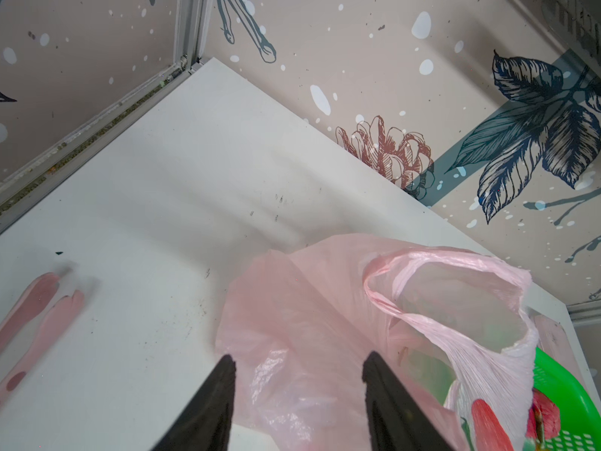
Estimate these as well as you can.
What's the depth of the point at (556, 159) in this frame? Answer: It's about 19.4 inches away.
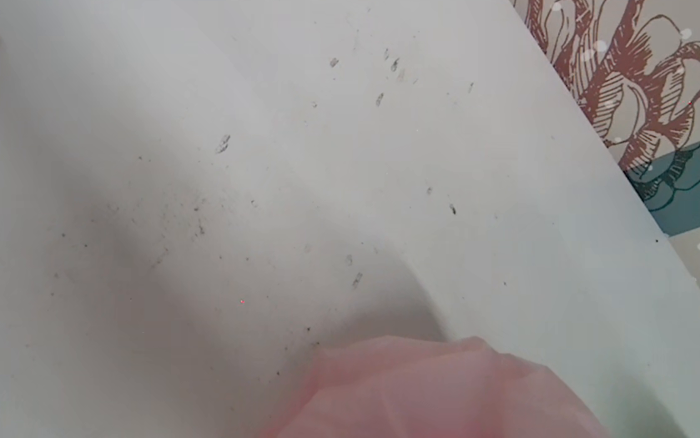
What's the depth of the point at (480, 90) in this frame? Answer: It's about 18.2 inches away.
